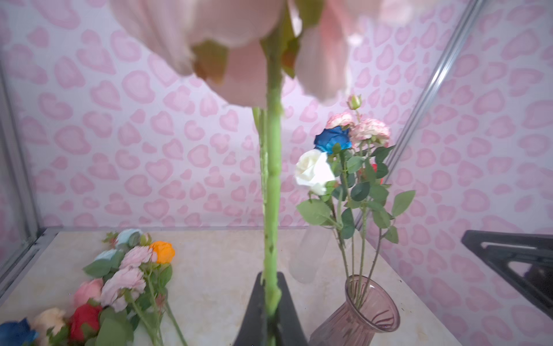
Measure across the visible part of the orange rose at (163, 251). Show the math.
Actual span: about 6.0 cm
Edge pixels: (159, 241), (168, 263)
Span in the image = sqrt((168 - 159)^2 + (263 - 241)^2) = 24 px
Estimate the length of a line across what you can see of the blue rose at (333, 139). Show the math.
Actual span: about 6.4 cm
Edge pixels: (314, 143), (349, 137)
Span in the image = sqrt((349 - 314)^2 + (143 - 137)^2) = 36 px
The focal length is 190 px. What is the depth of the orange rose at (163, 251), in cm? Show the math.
Depth = focal length * actual span / span in the image = 190 * 6.0 / 24 = 47.5 cm
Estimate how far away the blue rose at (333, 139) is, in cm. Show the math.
Depth = focal length * actual span / span in the image = 190 * 6.4 / 36 = 33.8 cm
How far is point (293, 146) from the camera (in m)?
0.694
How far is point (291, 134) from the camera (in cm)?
67.1
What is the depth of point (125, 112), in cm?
49.3
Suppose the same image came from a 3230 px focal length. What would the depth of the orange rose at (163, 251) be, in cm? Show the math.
Depth = focal length * actual span / span in the image = 3230 * 6.0 / 24 = 807.5 cm
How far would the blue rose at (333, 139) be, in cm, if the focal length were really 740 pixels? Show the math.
Depth = focal length * actual span / span in the image = 740 * 6.4 / 36 = 131.6 cm
